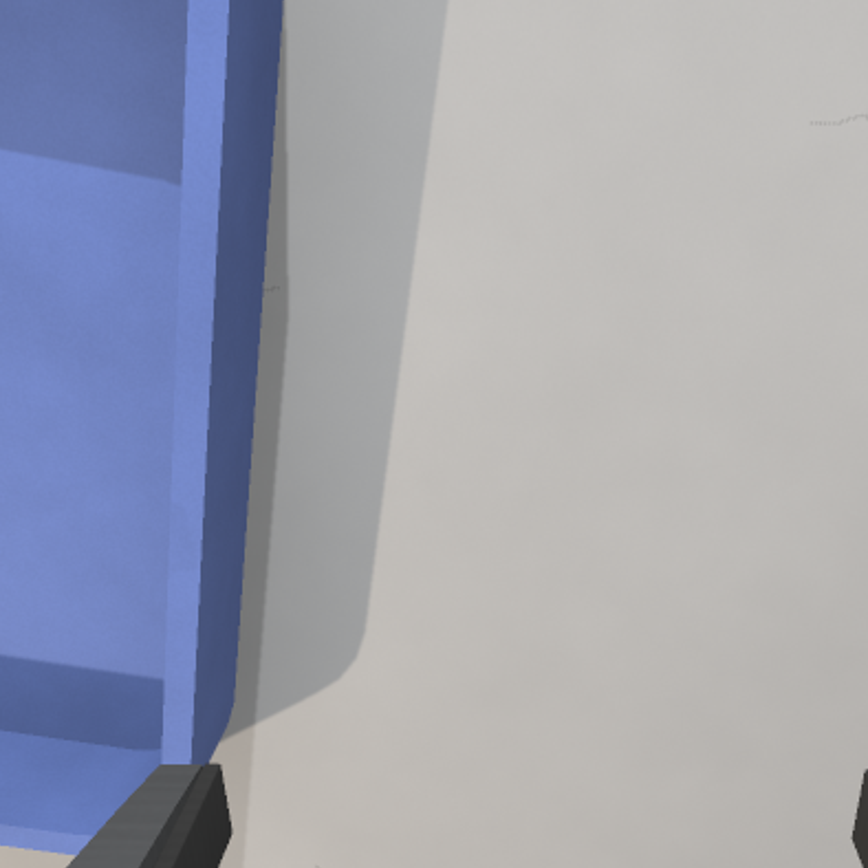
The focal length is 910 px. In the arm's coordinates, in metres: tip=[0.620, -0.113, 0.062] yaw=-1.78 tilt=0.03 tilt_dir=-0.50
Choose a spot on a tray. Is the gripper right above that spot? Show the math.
Tray: at (45, 371)
Going straight down, the gripper lands at: (541, 503)
Offset right in the image ≈ -0.118 m
Offset up in the image ≈ 0.035 m
Image right, in the arm's axes = (cos(yaw), sin(yaw)) = (cos(-1.78), sin(-1.78)) = (-0.208, -0.978)
Image up, in the arm's axes = (-sin(yaw), cos(yaw)) = (0.978, -0.208)
Move = offset right * image right + offset up * image up = -0.118 * (-0.208, -0.978) + 0.035 * (0.978, -0.208) = (0.059, 0.108) m
New position = tip + move = (0.620, -0.113) + (0.059, 0.108) = (0.679, -0.005) m
Distance to move = sqrt(0.059^2 + 0.108^2) = 0.123 m
Lined up (within 0.02 m)? 0.123 >= 0.02, so no
